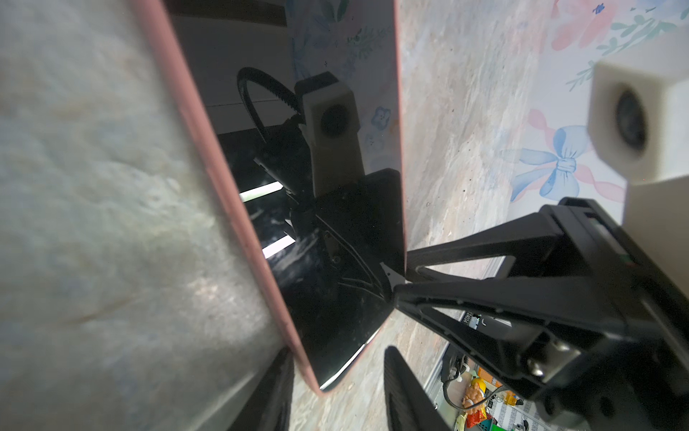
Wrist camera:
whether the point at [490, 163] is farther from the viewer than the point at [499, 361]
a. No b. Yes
b. Yes
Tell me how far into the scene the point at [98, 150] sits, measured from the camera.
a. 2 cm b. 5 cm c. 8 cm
b. 5 cm
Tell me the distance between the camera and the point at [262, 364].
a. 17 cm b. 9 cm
b. 9 cm
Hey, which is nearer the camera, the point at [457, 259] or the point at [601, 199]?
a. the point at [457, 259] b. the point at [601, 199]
a. the point at [457, 259]
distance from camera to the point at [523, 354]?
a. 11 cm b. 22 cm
a. 11 cm
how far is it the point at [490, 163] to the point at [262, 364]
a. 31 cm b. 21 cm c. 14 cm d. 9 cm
a. 31 cm
